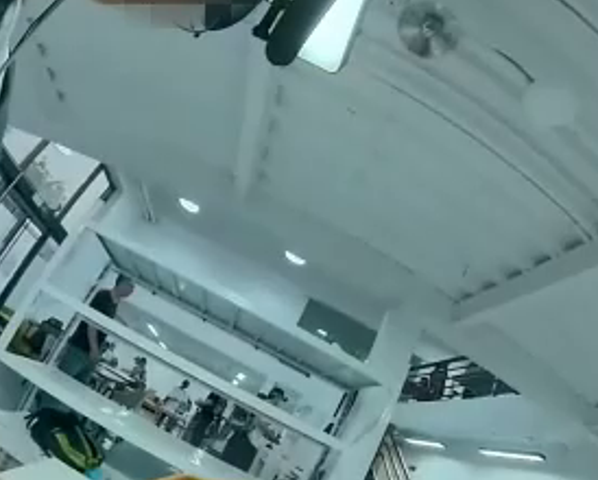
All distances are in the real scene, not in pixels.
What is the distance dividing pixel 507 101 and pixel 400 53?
527 mm

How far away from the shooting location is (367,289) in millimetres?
2623

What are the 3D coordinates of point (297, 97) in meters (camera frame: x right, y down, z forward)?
(0.004, -0.809, 1.900)

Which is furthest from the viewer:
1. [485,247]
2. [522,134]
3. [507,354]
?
[507,354]

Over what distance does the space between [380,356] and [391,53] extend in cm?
196.3

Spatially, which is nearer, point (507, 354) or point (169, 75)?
point (169, 75)

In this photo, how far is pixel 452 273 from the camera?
252.7cm

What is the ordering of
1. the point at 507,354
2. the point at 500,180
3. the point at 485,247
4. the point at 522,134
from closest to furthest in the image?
the point at 522,134
the point at 500,180
the point at 485,247
the point at 507,354

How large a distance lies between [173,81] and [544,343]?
3607 mm

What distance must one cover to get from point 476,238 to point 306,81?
1.443m

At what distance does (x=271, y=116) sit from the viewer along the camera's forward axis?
206.4 centimetres

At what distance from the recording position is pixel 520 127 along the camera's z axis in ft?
4.992

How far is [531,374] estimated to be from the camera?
2.718 meters

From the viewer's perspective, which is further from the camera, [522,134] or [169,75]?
[169,75]

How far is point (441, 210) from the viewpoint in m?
2.130

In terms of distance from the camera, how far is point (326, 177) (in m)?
2.307

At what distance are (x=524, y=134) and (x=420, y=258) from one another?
124.1 cm

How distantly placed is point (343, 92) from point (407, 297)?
164.7 centimetres

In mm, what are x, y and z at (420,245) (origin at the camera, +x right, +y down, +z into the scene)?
(898, 16, 2457)

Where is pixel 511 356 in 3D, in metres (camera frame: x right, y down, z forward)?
(2.038, 0.970, 2.731)

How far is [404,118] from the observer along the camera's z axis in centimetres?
177.1

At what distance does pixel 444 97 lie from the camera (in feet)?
5.217
